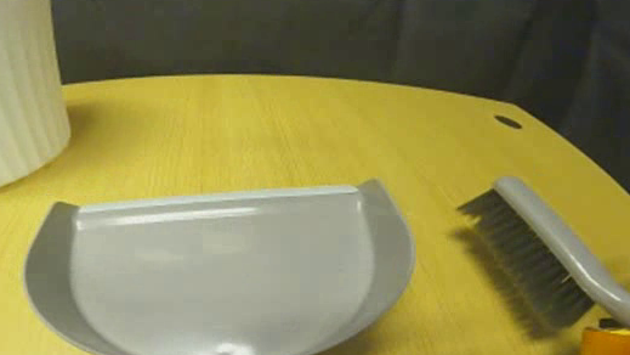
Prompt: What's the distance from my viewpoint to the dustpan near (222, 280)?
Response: 173 mm

